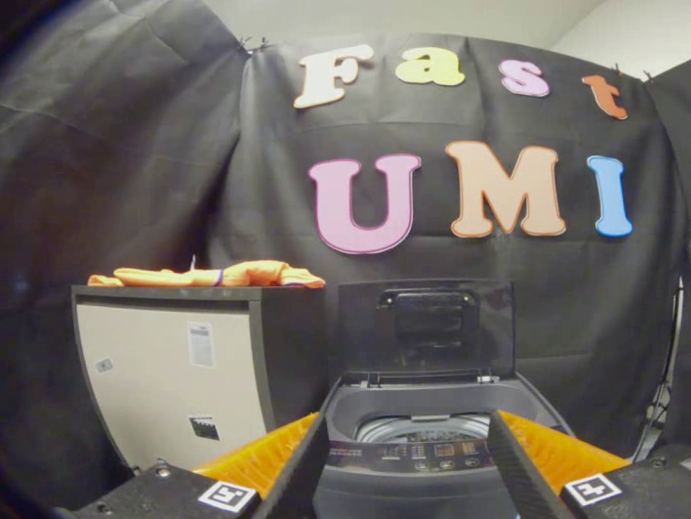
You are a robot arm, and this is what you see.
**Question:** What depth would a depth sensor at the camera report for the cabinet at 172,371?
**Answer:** 13.9 in.

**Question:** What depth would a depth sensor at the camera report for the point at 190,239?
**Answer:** 34.3 in.

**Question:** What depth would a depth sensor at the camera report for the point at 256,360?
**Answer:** 12.5 in.

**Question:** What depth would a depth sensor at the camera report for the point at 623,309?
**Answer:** 26.7 in.

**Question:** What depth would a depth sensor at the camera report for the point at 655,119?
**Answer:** 27.8 in.

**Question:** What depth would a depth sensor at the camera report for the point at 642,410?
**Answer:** 25.2 in.

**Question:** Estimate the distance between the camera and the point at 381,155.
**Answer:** Estimated at 33.3 in.

